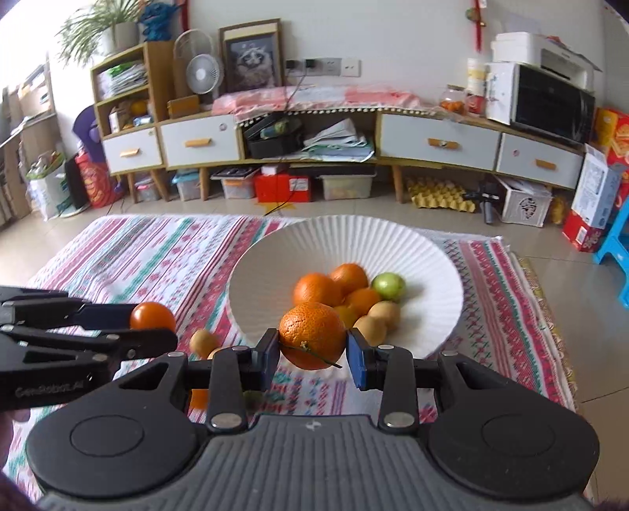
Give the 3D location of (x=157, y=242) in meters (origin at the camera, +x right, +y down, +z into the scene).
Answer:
(-0.231, -0.037, 0.394)

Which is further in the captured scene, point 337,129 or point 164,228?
point 337,129

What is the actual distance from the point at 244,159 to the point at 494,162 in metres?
1.011

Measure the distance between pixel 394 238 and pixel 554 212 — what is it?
1.257m

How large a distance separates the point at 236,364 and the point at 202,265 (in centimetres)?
27.5

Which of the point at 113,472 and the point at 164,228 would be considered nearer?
the point at 113,472

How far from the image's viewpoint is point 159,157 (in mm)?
1137

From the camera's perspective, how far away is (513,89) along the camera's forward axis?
0.730 metres

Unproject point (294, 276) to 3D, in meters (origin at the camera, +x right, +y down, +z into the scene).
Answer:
(-0.018, 0.009, 0.301)

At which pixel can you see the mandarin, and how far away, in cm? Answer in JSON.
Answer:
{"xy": [312, 335], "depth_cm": 13.1}

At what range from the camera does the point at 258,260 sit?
0.295 meters

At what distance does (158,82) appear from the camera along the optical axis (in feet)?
3.141

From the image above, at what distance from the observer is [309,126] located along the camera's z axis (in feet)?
3.772

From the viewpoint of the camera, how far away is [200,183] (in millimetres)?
1231

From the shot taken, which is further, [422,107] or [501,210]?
[501,210]

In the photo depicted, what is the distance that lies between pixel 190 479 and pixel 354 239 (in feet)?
1.006

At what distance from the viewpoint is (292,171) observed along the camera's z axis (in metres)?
1.110

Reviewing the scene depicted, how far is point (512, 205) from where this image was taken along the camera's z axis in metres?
0.996
